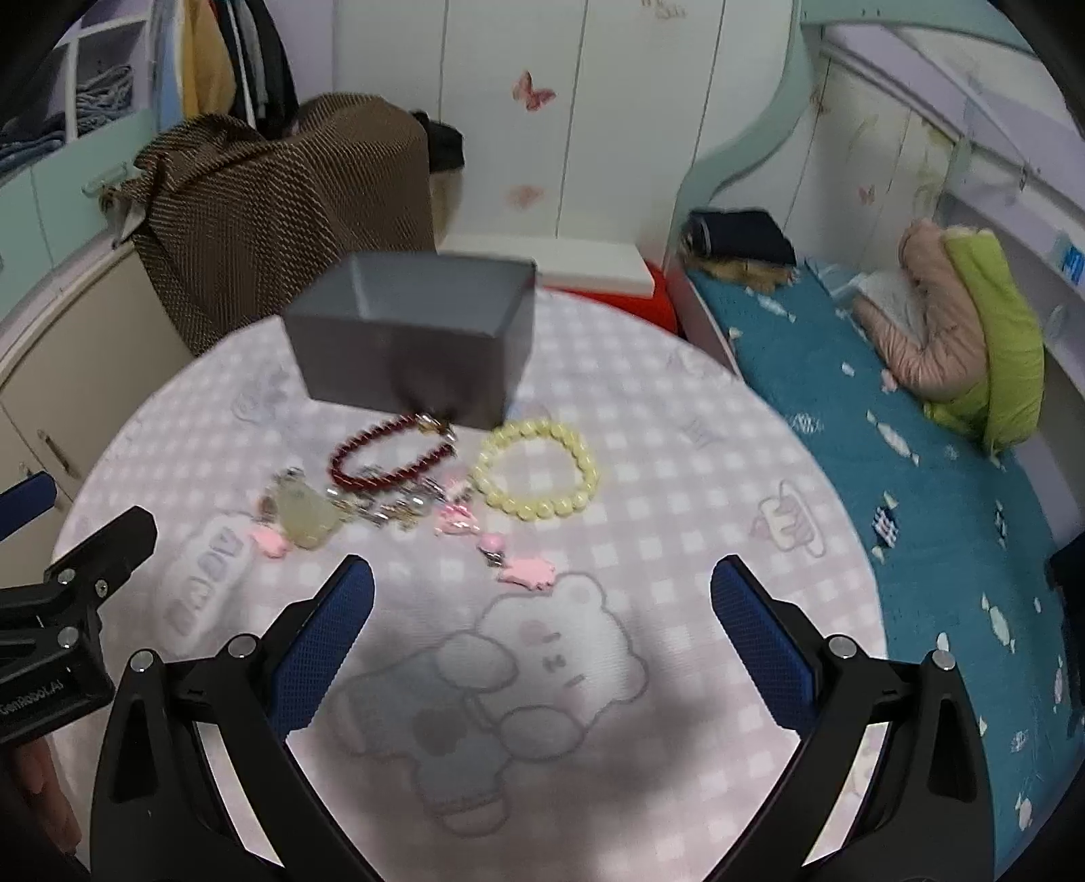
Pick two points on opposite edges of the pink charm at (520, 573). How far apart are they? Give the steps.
True size ≈ 2.5 cm
Edge pixels: (499, 573), (555, 573)
Size in the image = 555 - 499 = 56 px
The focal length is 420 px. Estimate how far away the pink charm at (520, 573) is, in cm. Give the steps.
Distance = focal length · true size / size in the image = 420 · 2.5 / 56 = 18.8 cm
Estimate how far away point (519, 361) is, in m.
0.258
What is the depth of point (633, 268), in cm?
112.7
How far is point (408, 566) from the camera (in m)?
0.185
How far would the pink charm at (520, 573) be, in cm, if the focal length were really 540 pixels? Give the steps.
Distance = focal length · true size / size in the image = 540 · 2.5 / 56 = 24.1 cm
